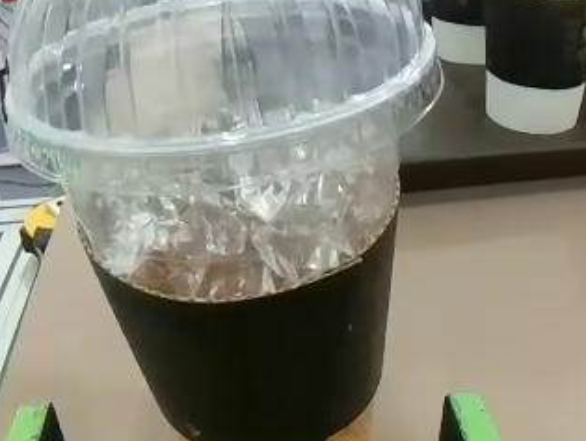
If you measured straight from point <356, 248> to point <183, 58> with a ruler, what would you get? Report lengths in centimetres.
5.2 cm
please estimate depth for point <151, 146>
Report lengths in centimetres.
Looks like 10.5 cm.
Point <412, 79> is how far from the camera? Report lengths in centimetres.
I'd estimate 11.9 cm.
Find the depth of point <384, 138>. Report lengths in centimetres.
It's 12.0 cm away.
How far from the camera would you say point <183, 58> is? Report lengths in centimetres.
11.1 cm.
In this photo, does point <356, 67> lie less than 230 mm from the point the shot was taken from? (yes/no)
Yes
